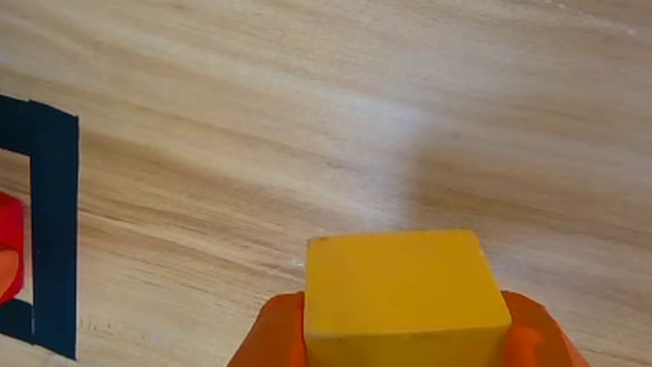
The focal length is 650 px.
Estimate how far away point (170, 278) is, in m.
0.24
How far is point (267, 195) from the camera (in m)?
0.22
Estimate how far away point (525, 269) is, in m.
0.21
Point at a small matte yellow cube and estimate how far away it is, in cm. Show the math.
Position in the image: (403, 311)
Opposite edges: (309, 356), (500, 350)
Size in the image = √((500 − 309)² + (356 − 350)²) = 191 px
True size ≈ 3.8 cm
Depth = focal length × true size ÷ size in the image = 650 × 3.8 ÷ 191 = 12.9 cm
